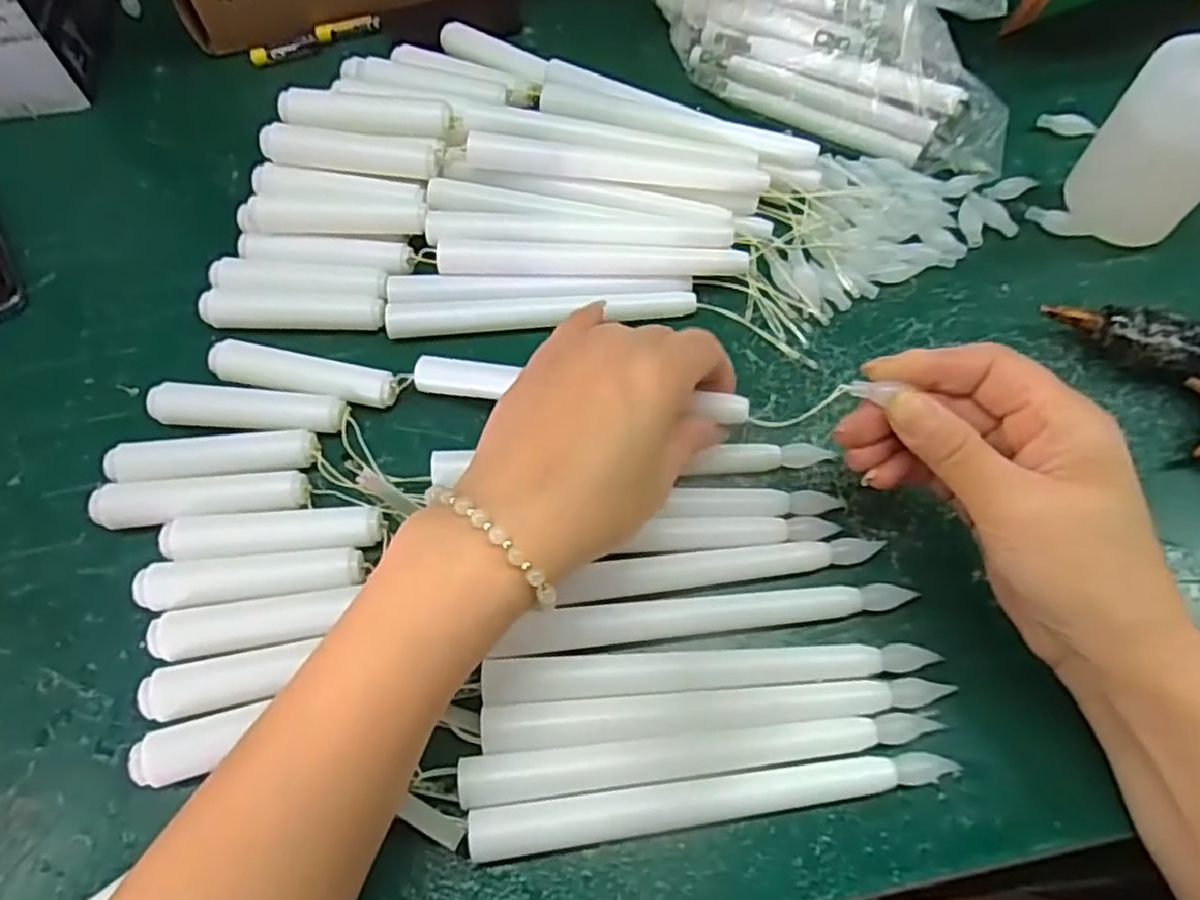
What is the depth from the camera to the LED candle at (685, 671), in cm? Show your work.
Edge pixels: (480, 683), (939, 656)
Actual span parallel to the image plane ≈ 17.5 cm
Span in the image = √((939 − 480)² + (683 − 656)²) = 460 px
Focal length ≈ 740 px
Depth = focal length × actual span / span in the image = 740 × 17.5 / 460 = 28.2 cm
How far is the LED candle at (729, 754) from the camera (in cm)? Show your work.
Edge pixels: (458, 780), (941, 726)
Actual span parallel to the image plane ≈ 17.5 cm
Span in the image = √((941 − 458)² + (780 − 726)²) = 486 px
Depth = focal length × actual span / span in the image = 740 × 17.5 / 486 = 26.6 cm
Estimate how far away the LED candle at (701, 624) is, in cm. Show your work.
Edge pixels: (503, 638), (914, 591)
Actual span parallel to the image plane ≈ 16.3 cm
Span in the image = √((914 − 503)² + (638 − 591)²) = 414 px
Depth = focal length × actual span / span in the image = 740 × 16.3 / 414 = 29.1 cm
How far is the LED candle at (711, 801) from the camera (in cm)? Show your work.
Edge pixels: (465, 839), (956, 764)
Actual span parallel to the image plane ≈ 17.5 cm
Span in the image = √((956 − 465)² + (839 − 764)²) = 497 px
Depth = focal length × actual span / span in the image = 740 × 17.5 / 497 = 26.1 cm
